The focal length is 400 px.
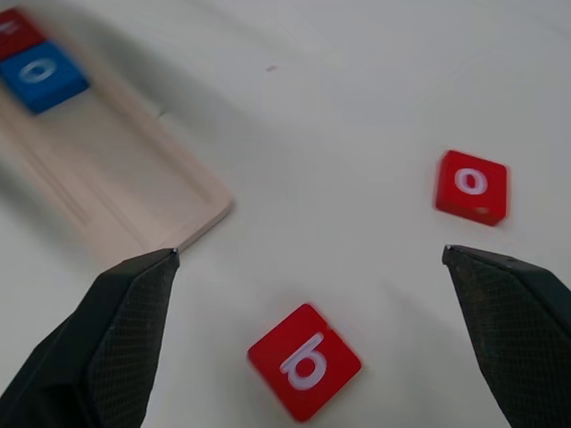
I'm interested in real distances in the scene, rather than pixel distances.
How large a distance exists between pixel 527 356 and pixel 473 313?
0.79 inches

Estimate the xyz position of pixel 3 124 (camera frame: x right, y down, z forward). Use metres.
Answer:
(-0.141, -0.045, 0.192)

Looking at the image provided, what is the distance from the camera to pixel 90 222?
0.569ft

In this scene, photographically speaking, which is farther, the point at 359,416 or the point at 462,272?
the point at 359,416

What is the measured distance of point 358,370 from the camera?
0.466ft

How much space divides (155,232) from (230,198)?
37mm

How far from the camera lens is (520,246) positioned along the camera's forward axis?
0.629 ft

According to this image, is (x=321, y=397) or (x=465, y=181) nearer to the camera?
(x=321, y=397)

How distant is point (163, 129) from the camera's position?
0.201m

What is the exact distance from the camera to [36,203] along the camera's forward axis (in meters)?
0.174

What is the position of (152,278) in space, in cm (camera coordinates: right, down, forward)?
(-2.9, 1.4, 8.4)

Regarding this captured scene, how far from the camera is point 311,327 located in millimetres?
147

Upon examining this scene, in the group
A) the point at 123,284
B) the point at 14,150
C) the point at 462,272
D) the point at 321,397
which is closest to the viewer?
the point at 123,284

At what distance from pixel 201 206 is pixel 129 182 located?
3.7cm

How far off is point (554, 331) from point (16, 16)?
270 millimetres

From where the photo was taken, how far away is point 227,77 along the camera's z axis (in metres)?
0.223

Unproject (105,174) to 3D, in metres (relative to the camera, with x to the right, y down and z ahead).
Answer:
(-0.086, -0.019, 0.186)

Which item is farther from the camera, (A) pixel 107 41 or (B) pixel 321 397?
(A) pixel 107 41

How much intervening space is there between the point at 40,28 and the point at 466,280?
0.238 metres

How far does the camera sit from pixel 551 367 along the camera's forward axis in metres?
0.066

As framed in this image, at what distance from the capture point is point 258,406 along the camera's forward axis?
143 mm

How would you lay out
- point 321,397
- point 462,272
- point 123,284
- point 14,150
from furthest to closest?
point 14,150
point 321,397
point 462,272
point 123,284

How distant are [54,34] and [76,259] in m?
0.144
